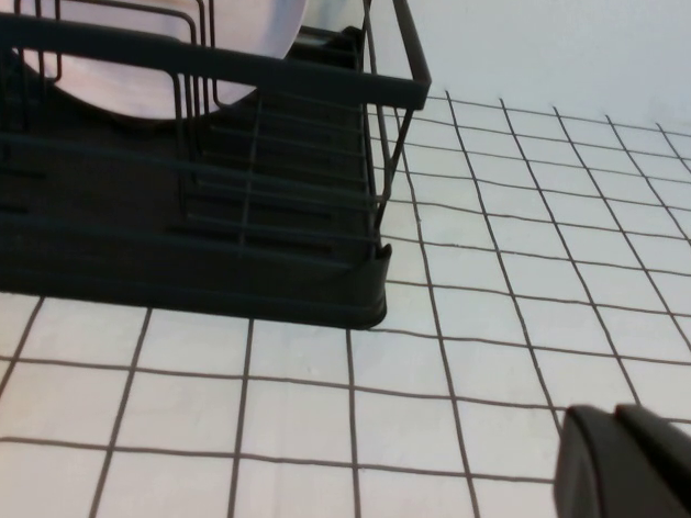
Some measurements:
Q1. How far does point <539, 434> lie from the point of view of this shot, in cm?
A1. The depth is 26.7 centimetres.

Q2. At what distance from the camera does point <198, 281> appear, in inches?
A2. Maybe 10.9 inches.

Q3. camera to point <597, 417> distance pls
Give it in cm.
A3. Looks like 10.5 centimetres.

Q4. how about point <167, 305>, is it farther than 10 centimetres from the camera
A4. yes

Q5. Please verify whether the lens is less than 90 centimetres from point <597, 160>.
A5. yes

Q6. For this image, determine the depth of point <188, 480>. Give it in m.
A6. Maybe 0.221 metres.

